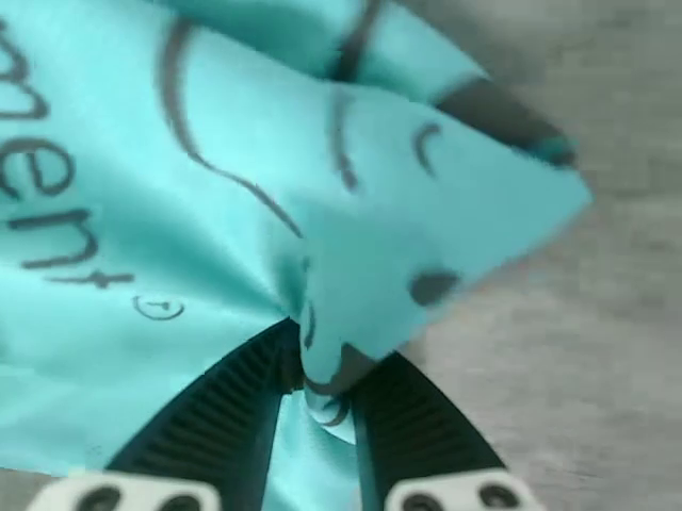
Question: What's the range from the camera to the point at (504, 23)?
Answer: 0.090 m

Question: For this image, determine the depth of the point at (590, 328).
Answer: 0.139 m

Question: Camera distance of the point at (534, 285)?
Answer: 0.131 m

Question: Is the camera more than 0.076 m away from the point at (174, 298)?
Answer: Yes

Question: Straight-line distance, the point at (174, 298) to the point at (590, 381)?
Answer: 0.131 m

